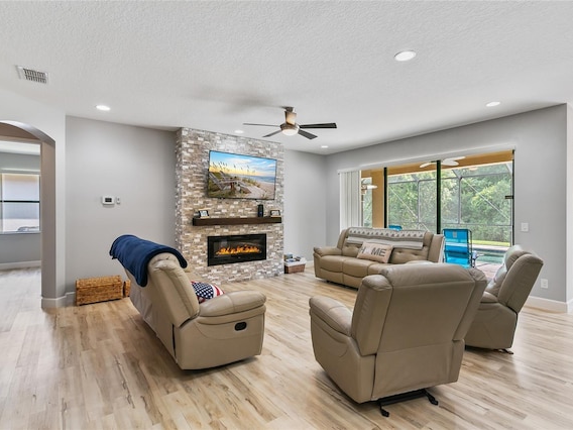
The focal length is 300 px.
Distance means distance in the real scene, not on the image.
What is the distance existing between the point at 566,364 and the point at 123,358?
4.00 meters

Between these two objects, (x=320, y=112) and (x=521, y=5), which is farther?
(x=320, y=112)

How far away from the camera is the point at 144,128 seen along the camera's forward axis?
5.34 metres

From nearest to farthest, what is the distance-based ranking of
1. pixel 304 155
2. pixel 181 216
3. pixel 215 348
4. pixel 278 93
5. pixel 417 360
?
pixel 417 360, pixel 215 348, pixel 278 93, pixel 181 216, pixel 304 155

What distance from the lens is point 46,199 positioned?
14.4 feet

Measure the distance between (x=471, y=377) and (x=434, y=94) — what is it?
10.2 feet

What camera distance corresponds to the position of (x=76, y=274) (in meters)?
4.73

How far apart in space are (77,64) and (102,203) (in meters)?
2.53

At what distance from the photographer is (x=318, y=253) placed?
19.7 feet

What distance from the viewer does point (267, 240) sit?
6.42 m

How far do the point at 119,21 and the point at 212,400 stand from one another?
2891 mm

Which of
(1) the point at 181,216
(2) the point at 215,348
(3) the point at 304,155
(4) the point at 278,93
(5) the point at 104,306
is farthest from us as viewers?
(3) the point at 304,155

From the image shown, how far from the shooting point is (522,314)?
13.0 ft

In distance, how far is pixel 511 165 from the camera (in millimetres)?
4764

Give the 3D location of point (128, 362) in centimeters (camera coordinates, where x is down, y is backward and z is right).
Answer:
(133, -273, -142)

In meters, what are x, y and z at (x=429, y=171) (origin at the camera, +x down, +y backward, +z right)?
(-0.90, -6.16, 2.92)

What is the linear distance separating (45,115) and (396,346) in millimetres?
5033

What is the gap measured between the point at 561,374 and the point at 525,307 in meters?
2.10

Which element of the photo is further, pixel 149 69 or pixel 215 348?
pixel 149 69

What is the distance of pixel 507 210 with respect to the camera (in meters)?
5.53

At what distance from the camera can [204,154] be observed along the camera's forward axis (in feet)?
18.2

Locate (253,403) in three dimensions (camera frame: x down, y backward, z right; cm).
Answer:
(134, -216, -23)

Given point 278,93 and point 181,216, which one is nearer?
point 278,93
